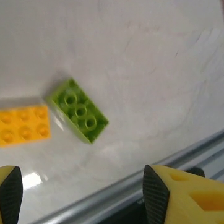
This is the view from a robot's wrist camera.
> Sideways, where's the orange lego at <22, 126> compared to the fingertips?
2.0 in to the left
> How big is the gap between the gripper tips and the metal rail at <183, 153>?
~11.6 in
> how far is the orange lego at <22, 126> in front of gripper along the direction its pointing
~4.3 in
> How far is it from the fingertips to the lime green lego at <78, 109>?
~6.0 in
